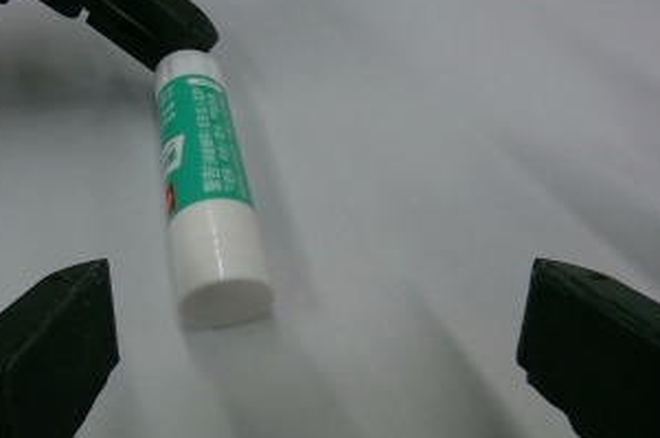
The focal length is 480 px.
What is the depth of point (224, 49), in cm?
20.9
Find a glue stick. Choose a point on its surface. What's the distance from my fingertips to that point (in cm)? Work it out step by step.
Where the fingertips would meet: at (310, 277), depth ≈ 11.2 cm
Glue stick: at (213, 237), depth ≈ 12.2 cm
Ahead = object depth - fingertip depth = 12.2 - 11.2 = 1.0 cm
Right of the fingertips ≈ -2.4 cm
Down from the fingertips ≈ -1.0 cm
Straight-line distance = √(ahead² + right² + down²) = √(1.0² + (-2.4)² + (-1.0)²) = 2.8 cm
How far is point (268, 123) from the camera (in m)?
0.179
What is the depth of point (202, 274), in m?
0.118
